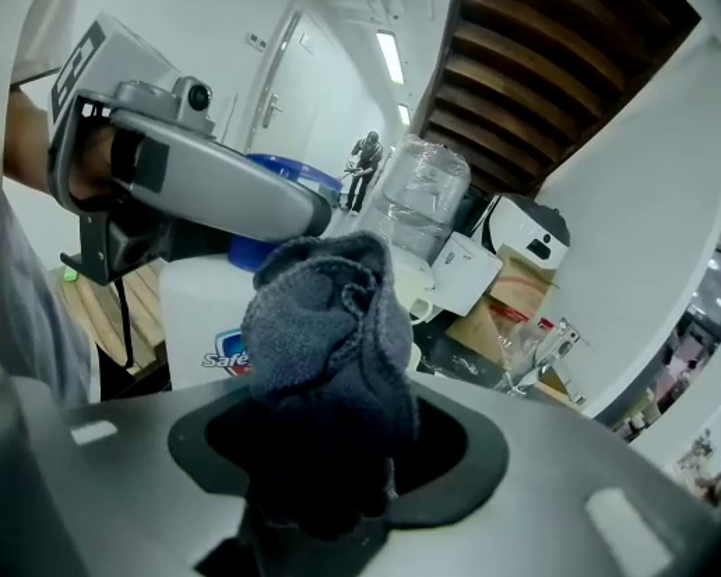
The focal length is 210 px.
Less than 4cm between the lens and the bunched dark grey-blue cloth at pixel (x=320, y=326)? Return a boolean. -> false
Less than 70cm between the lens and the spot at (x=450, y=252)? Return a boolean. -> false
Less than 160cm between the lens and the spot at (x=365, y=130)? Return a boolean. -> false
